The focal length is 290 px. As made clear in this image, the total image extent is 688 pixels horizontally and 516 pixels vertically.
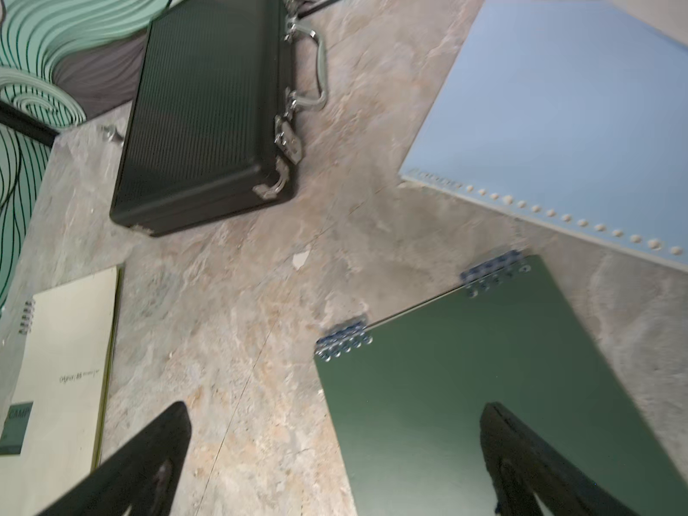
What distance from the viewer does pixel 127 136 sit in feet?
1.10

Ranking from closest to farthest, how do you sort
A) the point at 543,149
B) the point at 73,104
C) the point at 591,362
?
the point at 591,362 < the point at 543,149 < the point at 73,104

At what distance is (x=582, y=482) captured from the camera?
6.7 centimetres

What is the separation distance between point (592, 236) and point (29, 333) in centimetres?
67.4

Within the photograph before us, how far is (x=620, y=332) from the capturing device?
189 mm

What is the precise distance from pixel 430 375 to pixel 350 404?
2.58 inches

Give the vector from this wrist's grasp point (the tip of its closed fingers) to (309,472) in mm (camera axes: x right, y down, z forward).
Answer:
(-24, 107, 133)

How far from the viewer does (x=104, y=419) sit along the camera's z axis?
314 millimetres

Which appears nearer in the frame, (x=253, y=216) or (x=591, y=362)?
(x=591, y=362)

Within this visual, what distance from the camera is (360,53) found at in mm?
325

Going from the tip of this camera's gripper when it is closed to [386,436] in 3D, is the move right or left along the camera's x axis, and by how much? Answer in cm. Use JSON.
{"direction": "right", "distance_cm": 3.5}

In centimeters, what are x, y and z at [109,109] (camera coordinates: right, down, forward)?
(-44.4, -26.3, 52.5)

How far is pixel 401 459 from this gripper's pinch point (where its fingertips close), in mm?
149

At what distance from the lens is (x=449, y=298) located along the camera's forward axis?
22.6 centimetres

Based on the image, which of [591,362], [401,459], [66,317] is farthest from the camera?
[66,317]

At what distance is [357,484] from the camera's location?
215mm

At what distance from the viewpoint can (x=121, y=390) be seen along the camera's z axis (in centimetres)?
31.6

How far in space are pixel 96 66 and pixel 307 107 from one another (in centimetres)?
41.7

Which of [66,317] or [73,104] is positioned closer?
[66,317]

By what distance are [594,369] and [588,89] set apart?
0.634ft

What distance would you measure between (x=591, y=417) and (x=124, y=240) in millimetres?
511

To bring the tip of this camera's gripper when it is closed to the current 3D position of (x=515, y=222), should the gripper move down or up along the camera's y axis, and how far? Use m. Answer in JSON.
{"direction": "up", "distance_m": 0.075}

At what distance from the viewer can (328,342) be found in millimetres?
243

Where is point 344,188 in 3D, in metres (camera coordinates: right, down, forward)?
(0.000, -0.064, 0.286)

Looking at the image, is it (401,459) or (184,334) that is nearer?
(401,459)

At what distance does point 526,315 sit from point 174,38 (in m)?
0.48

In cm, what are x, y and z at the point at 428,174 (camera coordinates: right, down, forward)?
(7.3, -6.7, 25.3)
